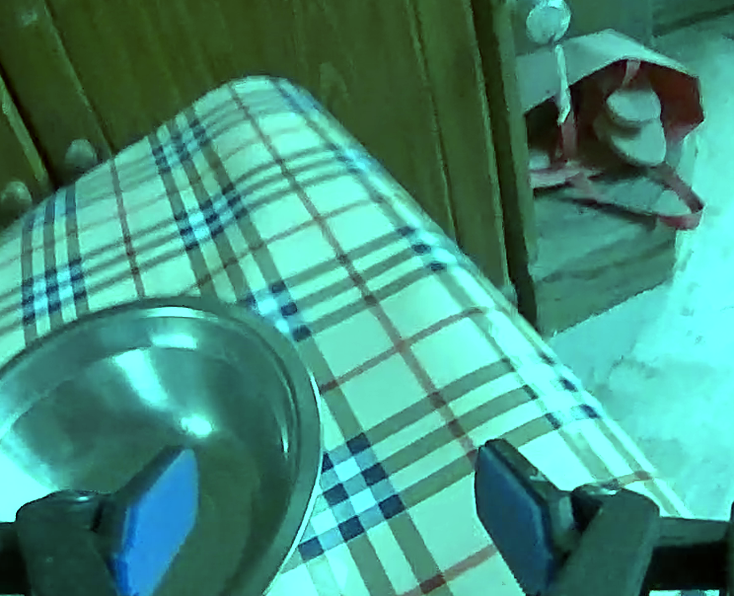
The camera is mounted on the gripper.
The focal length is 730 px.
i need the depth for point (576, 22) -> 104.0 cm
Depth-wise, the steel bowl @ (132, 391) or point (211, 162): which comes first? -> the steel bowl @ (132, 391)
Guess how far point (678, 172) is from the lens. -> 98.3 cm
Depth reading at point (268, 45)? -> 54.2 cm
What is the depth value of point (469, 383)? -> 28.1 cm
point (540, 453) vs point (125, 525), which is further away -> point (540, 453)
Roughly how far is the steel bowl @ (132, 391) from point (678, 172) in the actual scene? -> 91.2 cm
